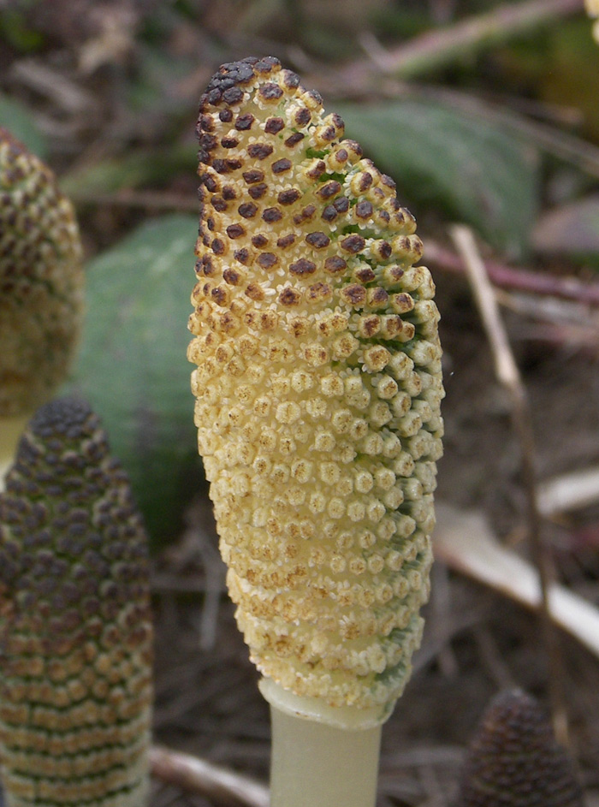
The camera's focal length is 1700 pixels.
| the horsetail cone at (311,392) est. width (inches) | 0.9 |
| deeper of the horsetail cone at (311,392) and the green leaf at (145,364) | green leaf |
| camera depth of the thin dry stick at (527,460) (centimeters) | 22.3 |
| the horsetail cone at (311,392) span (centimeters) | 6.0 |
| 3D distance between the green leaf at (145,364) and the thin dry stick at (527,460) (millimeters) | 59 |
